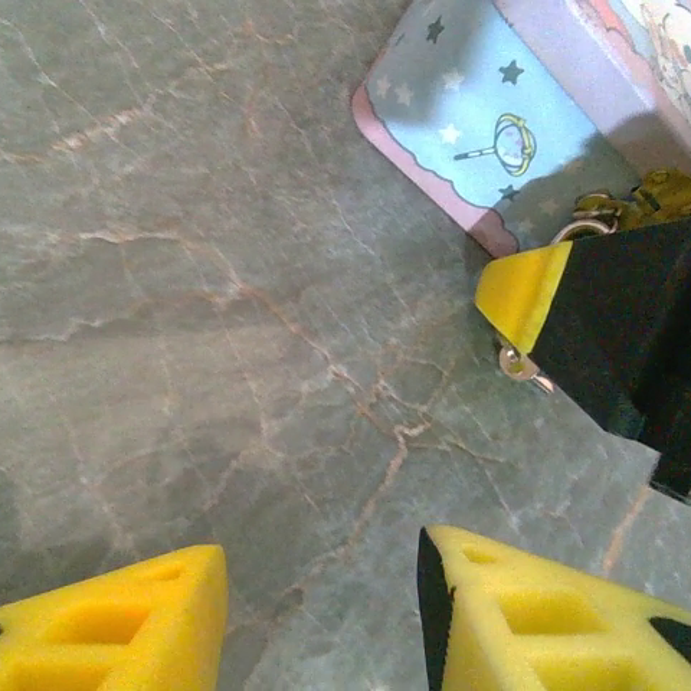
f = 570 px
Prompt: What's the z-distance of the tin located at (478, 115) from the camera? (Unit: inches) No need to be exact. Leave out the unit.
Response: 7

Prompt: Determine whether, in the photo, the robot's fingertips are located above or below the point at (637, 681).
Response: Above.

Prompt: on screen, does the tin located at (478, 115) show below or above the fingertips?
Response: Above.

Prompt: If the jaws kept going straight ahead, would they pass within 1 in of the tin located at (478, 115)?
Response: Nope.

